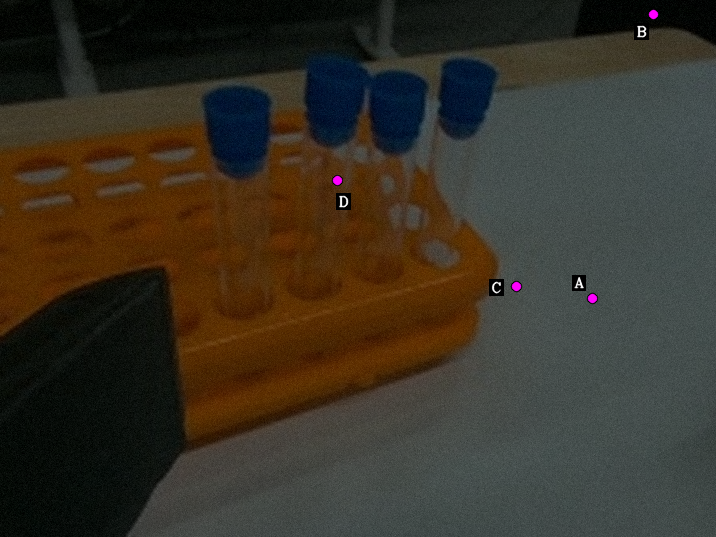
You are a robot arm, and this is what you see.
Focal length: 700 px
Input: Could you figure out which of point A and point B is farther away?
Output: Point B
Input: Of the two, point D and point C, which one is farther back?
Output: Point C
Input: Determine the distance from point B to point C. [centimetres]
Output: 136.0 cm
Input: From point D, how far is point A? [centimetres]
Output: 15.4 cm
